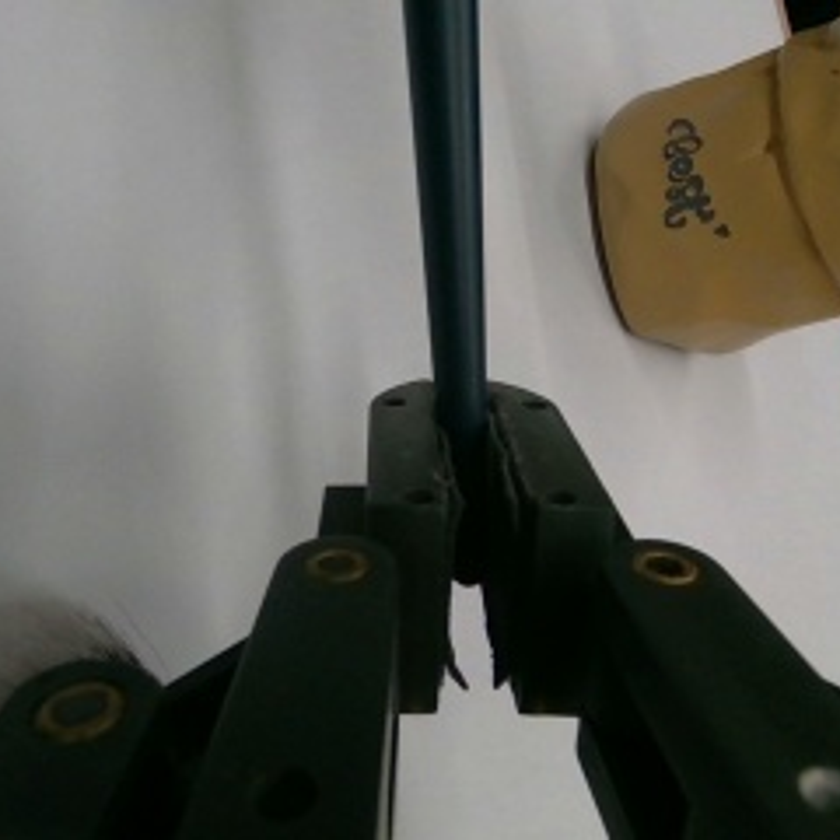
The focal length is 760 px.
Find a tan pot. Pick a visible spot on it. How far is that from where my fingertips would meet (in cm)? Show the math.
Where the fingertips would meet: pixel (450, 464), depth ~ 11.2 cm
Tan pot: pixel (771, 197), depth ~ 19.2 cm
Forward = object depth - fingertip depth = 19.2 - 11.2 = 8.0 cm
Right of the fingertips ~ 8.8 cm
Down from the fingertips ~ -6.3 cm
Distance = sqrt(forward**2 + right**2 + down**2) = sqrt(8.0**2 + 8.8**2 + (-6.3)**2) = 13.5 cm
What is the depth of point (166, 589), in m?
0.120
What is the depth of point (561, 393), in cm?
20.3
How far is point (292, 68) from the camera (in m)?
0.163
